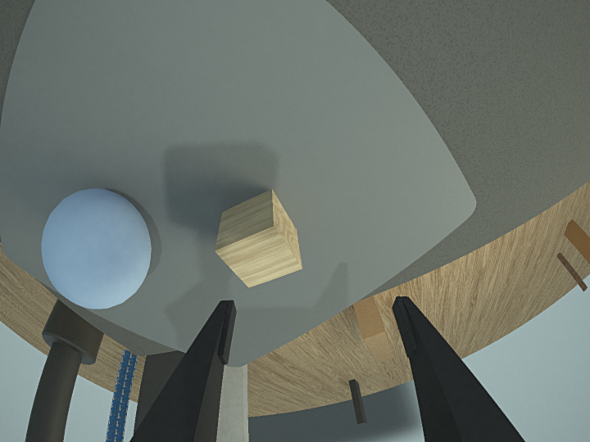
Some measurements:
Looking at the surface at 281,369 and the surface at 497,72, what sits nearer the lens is the surface at 497,72.
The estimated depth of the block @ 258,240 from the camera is 4.9 inches.
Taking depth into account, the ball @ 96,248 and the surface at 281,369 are 105.7 inches apart.
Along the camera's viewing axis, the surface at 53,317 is 9.1 inches out.
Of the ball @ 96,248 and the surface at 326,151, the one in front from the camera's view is the ball @ 96,248.
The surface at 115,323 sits 8.8 inches from the camera.
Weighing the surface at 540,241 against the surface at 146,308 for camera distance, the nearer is the surface at 146,308.
